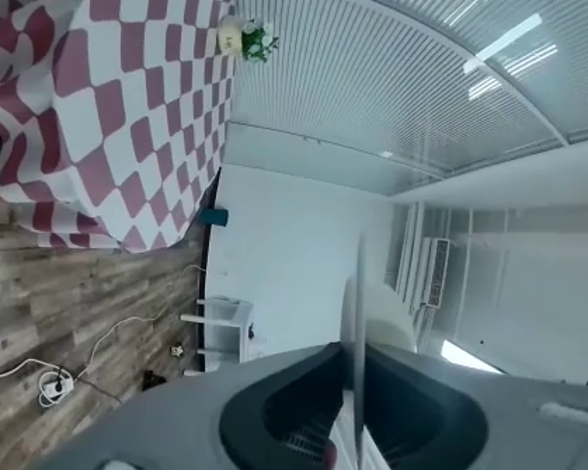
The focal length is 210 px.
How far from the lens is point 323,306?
2.926m

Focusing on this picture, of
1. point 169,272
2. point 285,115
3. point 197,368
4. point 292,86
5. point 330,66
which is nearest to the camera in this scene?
point 330,66

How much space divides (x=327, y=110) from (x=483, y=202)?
2119 millimetres

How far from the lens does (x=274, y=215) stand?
284.1 centimetres

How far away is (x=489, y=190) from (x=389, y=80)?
1615 millimetres

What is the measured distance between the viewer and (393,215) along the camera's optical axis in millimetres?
2971

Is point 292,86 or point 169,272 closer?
point 292,86

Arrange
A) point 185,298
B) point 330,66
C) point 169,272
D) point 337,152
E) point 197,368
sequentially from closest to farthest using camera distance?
point 330,66, point 337,152, point 169,272, point 185,298, point 197,368

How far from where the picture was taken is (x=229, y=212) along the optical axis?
9.261 ft

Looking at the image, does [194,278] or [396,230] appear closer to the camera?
[194,278]

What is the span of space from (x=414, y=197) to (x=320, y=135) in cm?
163.0

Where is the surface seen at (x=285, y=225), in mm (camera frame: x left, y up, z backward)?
(114, 130, -2855)

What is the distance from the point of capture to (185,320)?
7.445 feet

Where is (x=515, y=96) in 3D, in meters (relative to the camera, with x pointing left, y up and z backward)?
(-0.885, 0.630, -0.486)

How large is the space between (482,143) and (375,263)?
2.303 metres

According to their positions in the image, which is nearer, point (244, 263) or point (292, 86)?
point (292, 86)

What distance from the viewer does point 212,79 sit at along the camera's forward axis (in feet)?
2.087

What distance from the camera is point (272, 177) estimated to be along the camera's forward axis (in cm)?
280.9

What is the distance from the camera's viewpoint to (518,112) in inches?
21.91

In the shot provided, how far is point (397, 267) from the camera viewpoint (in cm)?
301.7

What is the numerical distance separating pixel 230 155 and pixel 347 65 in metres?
1.750

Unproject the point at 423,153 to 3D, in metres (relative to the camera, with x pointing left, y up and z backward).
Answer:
(-0.918, 0.624, -1.308)

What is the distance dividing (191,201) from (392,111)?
41.33 inches
